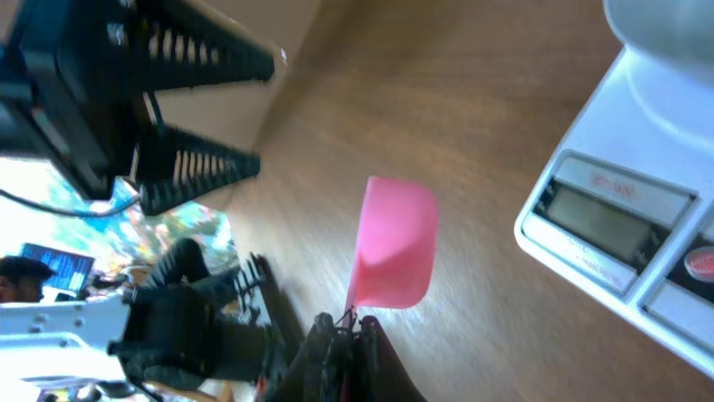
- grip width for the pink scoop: 24mm
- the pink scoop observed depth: 106mm
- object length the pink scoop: 39mm
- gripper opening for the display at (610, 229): 21mm
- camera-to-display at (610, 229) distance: 183mm
